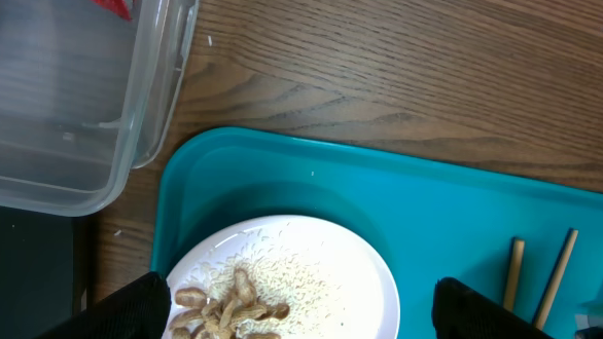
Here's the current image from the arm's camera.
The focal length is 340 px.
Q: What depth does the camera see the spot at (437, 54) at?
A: 24.4 cm
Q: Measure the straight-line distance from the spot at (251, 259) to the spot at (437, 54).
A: 20.3 cm
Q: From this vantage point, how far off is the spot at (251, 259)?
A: 24.6 cm
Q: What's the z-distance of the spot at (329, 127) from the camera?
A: 24.5 cm
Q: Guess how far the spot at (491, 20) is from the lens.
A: 24.4 cm
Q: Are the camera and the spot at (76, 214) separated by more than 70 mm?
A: yes
